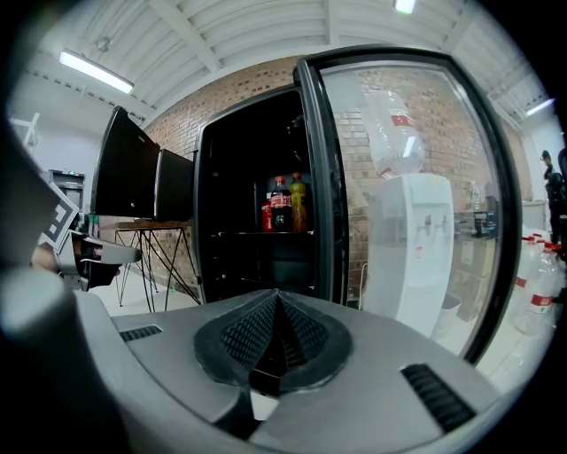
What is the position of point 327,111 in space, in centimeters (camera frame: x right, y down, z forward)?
(7.2, -18.9, 17.8)

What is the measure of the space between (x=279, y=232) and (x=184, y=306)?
49.74 inches

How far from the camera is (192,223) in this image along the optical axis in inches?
13.49

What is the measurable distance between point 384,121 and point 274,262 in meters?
0.857

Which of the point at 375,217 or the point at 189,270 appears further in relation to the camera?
the point at 189,270

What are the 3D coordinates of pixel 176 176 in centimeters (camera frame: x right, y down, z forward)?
(-72.5, -32.3, 73.2)

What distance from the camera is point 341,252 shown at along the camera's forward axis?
0.178 m

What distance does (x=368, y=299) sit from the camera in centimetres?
64.6

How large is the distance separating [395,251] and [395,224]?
113mm

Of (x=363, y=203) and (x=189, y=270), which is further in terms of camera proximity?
(x=189, y=270)

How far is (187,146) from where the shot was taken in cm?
104.6

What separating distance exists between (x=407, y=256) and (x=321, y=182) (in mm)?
506

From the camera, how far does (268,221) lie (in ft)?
1.499

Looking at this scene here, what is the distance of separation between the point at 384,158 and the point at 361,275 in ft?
2.314

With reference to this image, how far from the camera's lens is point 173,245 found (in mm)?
1104

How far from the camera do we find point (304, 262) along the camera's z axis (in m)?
0.571

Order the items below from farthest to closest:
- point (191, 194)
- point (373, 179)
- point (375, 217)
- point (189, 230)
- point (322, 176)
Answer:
point (189, 230) > point (373, 179) > point (375, 217) > point (191, 194) > point (322, 176)

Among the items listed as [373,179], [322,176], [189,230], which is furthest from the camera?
[189,230]

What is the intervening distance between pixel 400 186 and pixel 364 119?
443 millimetres

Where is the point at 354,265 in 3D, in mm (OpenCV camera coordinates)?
(478, 277, 824)

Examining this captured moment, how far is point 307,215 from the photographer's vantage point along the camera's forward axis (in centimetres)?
49.2

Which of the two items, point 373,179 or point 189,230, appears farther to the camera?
point 189,230

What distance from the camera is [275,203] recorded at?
14.56 inches
